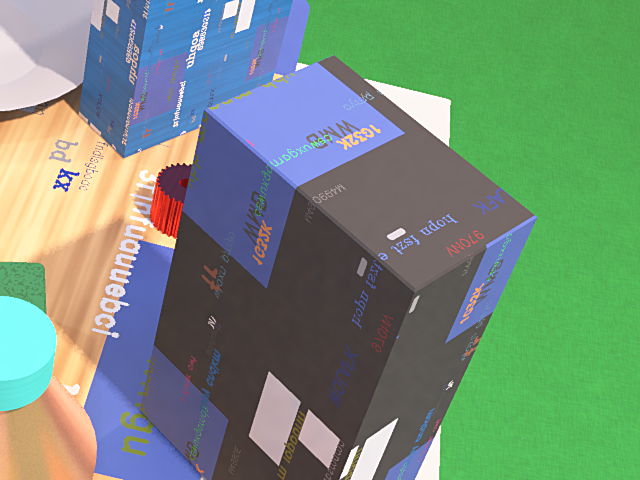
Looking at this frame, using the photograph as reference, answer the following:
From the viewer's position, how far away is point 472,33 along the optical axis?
1.957m

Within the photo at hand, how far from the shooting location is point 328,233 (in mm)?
422

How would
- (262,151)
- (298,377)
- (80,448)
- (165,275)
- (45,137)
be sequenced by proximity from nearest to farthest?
(80,448) < (262,151) < (298,377) < (165,275) < (45,137)

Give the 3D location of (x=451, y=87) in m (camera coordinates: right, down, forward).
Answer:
(0.182, -0.211, 1.848)

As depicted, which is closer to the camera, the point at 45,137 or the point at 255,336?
the point at 255,336

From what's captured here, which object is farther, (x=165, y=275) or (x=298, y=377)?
(x=165, y=275)

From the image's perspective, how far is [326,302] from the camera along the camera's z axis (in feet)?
1.432

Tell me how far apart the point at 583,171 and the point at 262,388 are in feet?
4.452

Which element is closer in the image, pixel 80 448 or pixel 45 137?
pixel 80 448

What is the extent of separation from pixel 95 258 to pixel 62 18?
0.169 m

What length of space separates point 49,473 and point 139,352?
20.1 cm

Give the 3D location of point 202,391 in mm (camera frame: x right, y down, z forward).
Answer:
(-45, 58, 512)

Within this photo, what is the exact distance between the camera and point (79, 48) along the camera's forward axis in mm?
696

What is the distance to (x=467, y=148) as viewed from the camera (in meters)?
1.757

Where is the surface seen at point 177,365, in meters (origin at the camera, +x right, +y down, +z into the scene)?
(-0.055, 0.049, 0.518)

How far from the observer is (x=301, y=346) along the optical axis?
1.495 ft

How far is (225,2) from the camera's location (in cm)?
63.7

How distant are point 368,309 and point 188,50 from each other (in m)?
0.258

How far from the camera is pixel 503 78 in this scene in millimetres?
1892

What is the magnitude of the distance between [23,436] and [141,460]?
0.567ft

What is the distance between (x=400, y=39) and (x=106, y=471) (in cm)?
144.0

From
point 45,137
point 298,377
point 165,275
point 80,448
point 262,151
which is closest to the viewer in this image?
point 80,448

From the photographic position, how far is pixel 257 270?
0.457m
